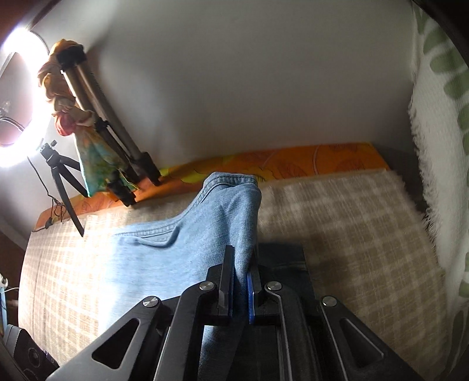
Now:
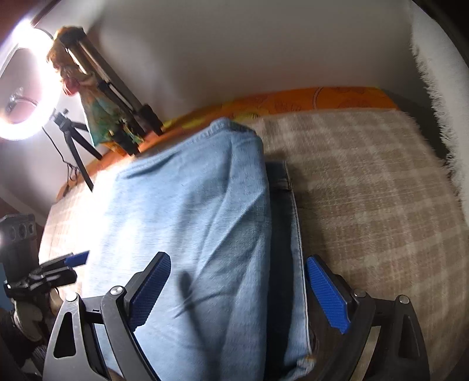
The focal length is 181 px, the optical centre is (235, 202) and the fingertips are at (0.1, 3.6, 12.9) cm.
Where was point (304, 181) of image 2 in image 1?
[313, 255]
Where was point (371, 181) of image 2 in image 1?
[365, 248]
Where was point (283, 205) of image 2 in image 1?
[302, 283]
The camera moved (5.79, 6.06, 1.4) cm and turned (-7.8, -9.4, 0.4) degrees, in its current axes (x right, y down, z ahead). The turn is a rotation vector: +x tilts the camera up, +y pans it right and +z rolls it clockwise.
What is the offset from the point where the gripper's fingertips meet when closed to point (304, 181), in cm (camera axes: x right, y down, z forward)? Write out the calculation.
Same point in image 1: (313, 255)
Lens distortion: too large to triangulate
Estimated depth ≈ 18.0 cm
Right of the camera ≈ 7.3 cm
Down from the camera ≈ -2.2 cm
Offset = (right, down, depth) - fingertips = (7.3, -2.2, 18.0) - (0.1, 3.6, 12.9) = (7.2, -5.8, 5.1) cm
Is that point where the fingertips would close? no
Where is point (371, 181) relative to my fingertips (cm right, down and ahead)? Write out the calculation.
Same point in image 1: (365, 248)
Lens distortion: too large to triangulate
Estimated depth ≈ 15.6 cm
Right of the camera ≈ 14.9 cm
Down from the camera ≈ -2.3 cm
Offset = (right, down, depth) - fingertips = (14.9, -2.3, 15.6) - (0.1, 3.6, 12.9) = (14.8, -5.9, 2.7) cm
Is that point where the fingertips would close? no
